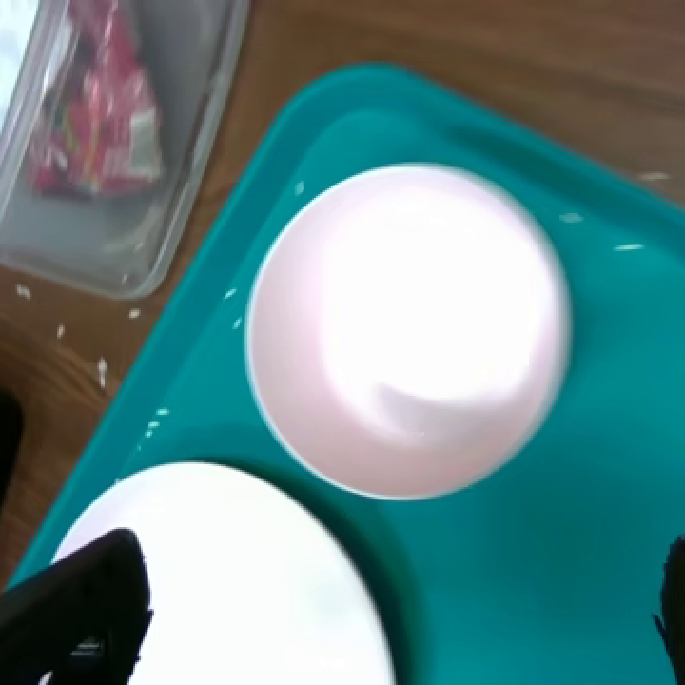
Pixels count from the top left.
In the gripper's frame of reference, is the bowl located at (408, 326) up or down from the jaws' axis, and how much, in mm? Down 32 millimetres
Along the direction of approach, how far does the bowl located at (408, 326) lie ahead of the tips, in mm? Approx. 169 millimetres
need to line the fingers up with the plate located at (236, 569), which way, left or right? Left
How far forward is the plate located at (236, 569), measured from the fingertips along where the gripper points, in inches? Approx. 5.4 inches
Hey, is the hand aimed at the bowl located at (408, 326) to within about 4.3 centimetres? Yep
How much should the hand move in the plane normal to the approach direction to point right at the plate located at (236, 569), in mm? Left 75 millimetres and down 138 millimetres
